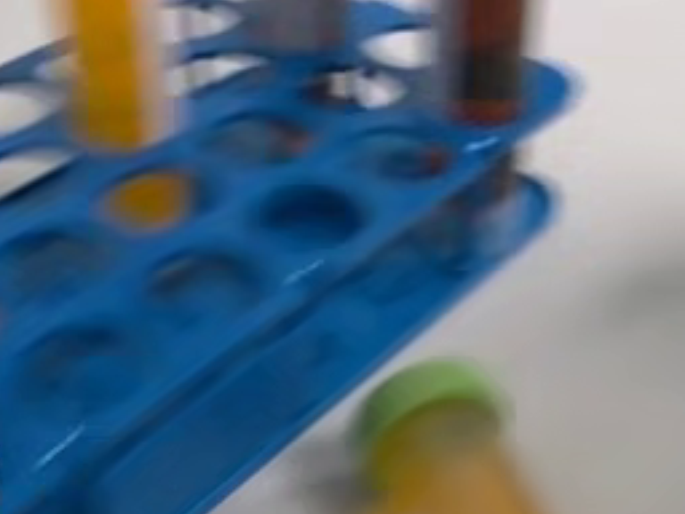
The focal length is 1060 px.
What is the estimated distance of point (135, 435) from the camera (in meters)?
0.211

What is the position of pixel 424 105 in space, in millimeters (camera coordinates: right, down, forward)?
(22, -40, 300)

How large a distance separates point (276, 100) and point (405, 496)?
12.8cm

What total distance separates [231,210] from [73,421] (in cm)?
7.6

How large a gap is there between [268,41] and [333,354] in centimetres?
10.5

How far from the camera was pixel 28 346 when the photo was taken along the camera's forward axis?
0.219m

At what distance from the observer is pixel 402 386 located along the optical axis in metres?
0.234

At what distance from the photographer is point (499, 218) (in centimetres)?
31.4

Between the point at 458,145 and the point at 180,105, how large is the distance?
0.077m

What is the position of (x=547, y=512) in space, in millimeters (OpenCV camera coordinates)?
(46, 57, 237)

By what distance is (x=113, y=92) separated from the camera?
27.7 centimetres

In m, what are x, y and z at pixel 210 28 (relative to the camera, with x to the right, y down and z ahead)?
(-0.041, -0.070, 0.339)

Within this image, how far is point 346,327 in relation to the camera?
282mm

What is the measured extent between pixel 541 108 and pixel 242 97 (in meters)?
0.082

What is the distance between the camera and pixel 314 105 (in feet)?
1.026

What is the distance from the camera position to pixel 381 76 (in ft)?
1.035

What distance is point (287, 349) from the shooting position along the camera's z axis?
249 millimetres

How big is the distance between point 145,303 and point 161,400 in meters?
0.030
